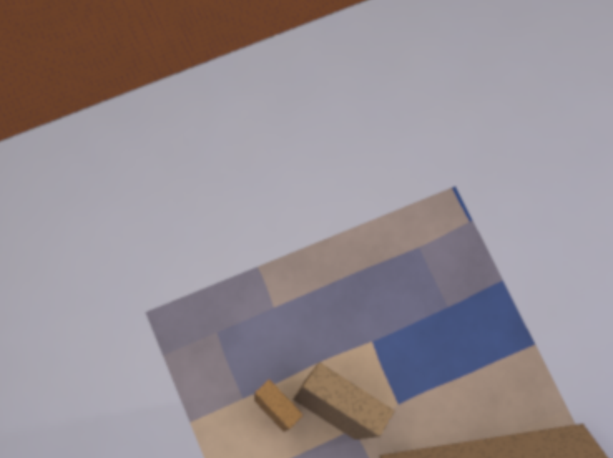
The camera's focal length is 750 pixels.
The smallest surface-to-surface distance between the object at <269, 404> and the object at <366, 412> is 0.9 centimeters.
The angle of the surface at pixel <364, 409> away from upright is 90°.
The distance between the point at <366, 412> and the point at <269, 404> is 7.2 centimeters.
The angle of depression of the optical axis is 73°.
